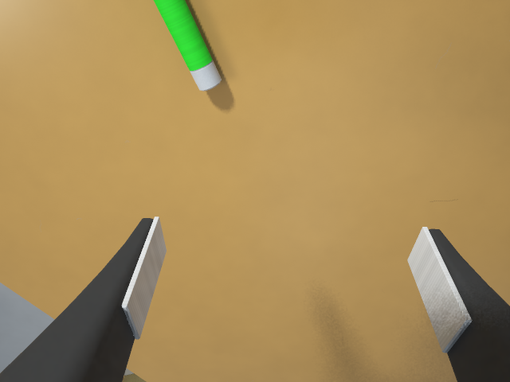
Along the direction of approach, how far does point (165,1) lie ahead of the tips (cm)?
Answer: 11.2 centimeters
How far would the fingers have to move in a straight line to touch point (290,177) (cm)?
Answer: 14.2 centimeters
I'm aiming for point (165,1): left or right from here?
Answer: Left
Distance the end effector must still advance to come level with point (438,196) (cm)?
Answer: 12.5 centimeters
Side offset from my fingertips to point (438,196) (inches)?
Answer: Right 4.9 inches
